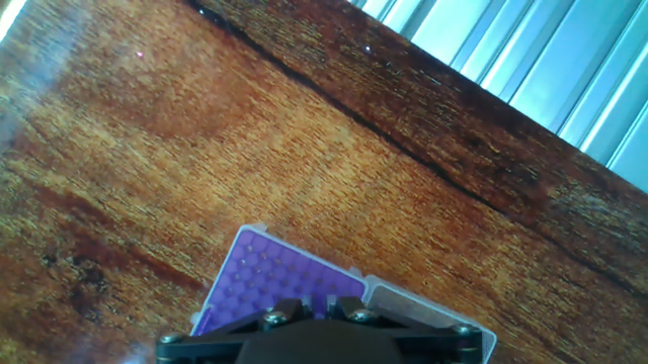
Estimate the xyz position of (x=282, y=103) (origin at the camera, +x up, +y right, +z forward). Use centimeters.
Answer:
(5.1, -3.0, 31.4)

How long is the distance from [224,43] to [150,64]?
0.053 meters

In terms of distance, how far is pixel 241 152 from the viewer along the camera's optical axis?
313 millimetres

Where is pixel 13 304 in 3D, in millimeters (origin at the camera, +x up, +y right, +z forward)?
(-87, -213, 311)

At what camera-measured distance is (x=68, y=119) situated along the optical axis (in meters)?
0.315

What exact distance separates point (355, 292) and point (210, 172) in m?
0.131

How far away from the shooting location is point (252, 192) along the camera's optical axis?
1.024ft

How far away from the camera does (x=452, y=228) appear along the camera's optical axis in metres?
0.310

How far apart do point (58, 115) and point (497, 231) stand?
310 mm

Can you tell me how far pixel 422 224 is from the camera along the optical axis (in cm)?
31.0

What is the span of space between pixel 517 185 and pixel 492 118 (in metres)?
0.048

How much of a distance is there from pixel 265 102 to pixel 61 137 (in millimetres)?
142

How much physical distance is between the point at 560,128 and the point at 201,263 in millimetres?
260

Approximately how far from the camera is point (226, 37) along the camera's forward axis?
0.316m

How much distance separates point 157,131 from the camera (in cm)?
31.4

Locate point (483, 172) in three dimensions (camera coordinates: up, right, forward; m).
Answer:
(0.004, 0.106, 0.311)

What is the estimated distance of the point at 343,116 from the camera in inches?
12.33

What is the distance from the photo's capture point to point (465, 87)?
0.313 metres
